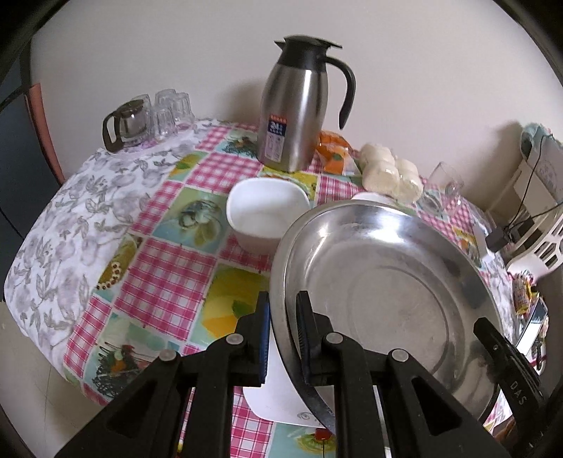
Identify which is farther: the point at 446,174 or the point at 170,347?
the point at 446,174

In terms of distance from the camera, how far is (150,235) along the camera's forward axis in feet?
0.97

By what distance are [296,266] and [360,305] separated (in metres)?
0.06

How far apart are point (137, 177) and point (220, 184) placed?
0.19 meters

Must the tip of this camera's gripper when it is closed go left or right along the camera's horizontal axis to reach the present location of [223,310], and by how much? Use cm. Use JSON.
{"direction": "left", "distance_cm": 7.0}

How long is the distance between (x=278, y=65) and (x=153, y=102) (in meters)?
0.45

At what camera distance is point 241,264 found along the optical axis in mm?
295

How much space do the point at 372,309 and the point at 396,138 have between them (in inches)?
21.23

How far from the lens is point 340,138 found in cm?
47.0

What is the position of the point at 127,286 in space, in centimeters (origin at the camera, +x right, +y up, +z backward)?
(-21.6, -6.2, -24.5)

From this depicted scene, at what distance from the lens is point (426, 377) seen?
51mm

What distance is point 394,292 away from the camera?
0.17 metres

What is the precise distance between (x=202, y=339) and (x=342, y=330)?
171mm

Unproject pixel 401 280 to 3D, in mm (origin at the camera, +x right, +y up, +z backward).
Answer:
(115, -36, -180)

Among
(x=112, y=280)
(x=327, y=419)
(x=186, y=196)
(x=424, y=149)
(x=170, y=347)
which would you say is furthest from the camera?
(x=424, y=149)

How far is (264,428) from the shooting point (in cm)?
17.2

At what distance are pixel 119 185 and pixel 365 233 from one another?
0.46 meters

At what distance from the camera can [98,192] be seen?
33.0 cm

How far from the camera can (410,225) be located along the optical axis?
195 millimetres

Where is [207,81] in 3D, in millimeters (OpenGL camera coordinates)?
(-205, 449, -453)

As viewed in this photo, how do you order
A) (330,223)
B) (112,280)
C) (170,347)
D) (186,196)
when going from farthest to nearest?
(186,196) > (112,280) > (170,347) > (330,223)

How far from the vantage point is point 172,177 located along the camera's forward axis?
14.65 inches

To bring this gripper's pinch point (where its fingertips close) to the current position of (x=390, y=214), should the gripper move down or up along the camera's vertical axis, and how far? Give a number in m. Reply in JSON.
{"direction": "up", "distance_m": 0.062}

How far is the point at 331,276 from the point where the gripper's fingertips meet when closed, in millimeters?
56

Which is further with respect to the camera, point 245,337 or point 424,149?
point 424,149

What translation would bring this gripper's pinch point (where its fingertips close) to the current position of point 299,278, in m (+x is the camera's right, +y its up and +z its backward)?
(0.014, 0.009, -0.023)

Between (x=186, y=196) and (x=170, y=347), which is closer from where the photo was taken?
(x=170, y=347)
